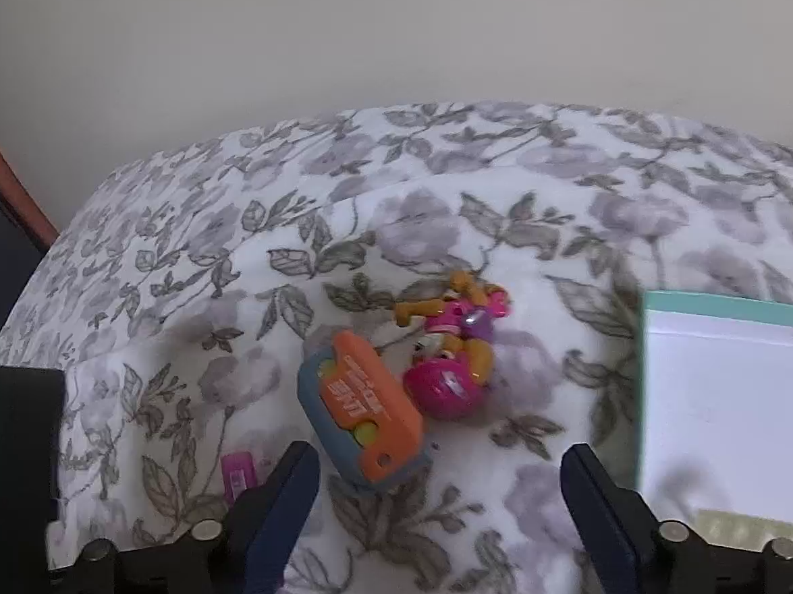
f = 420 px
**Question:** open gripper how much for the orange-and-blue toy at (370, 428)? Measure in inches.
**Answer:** Roughly 1.6 in.

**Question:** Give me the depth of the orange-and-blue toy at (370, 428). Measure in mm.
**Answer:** I'd estimate 163 mm.

